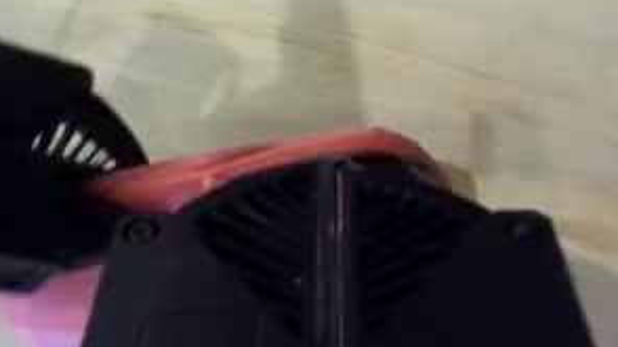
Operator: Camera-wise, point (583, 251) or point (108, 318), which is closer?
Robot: point (108, 318)
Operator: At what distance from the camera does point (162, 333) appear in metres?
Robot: around 0.124 m
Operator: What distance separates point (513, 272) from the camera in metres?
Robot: around 0.133 m
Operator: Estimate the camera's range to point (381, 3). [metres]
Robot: around 0.392 m
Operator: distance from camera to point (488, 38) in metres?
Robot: around 0.366 m
